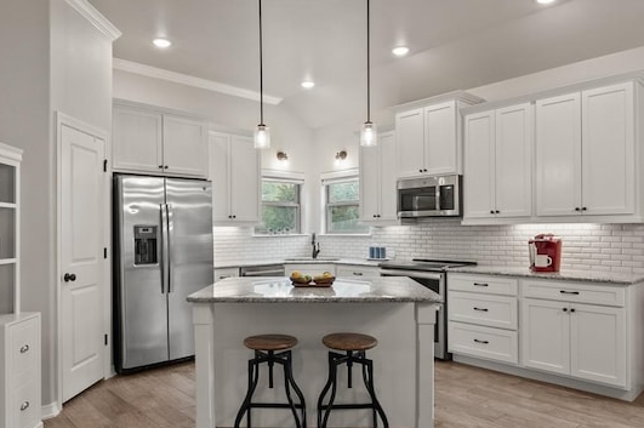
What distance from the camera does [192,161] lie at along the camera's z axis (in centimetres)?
505

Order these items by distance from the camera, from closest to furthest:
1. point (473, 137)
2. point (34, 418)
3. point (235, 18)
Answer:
point (34, 418) < point (235, 18) < point (473, 137)

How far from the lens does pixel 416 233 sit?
581cm

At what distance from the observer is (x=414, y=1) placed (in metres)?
3.81

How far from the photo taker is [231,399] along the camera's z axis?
119 inches

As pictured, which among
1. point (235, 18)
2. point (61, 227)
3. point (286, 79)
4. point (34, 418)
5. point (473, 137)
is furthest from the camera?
point (286, 79)

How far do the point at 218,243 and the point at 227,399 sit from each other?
10.0 feet

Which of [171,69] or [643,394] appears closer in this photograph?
[643,394]

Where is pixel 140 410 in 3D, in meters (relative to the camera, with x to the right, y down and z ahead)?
(-1.38, 1.49, 3.39)

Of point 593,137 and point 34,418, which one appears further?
point 593,137

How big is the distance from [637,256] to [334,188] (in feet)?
12.8

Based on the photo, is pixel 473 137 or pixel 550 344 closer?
pixel 550 344

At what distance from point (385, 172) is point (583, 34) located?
8.01 feet

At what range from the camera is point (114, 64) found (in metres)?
4.94

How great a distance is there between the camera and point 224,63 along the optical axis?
5.18 metres

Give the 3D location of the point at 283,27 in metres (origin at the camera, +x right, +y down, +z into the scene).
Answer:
(-0.36, -1.72, 4.29)

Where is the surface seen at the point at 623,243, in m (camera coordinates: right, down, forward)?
(2.68, 0.26, 4.19)

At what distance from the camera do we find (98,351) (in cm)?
397

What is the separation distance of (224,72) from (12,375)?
388 cm

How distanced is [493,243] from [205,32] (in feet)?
12.0

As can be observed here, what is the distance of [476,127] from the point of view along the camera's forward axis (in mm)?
4843

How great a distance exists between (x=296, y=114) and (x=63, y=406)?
4826 mm

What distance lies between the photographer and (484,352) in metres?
4.44
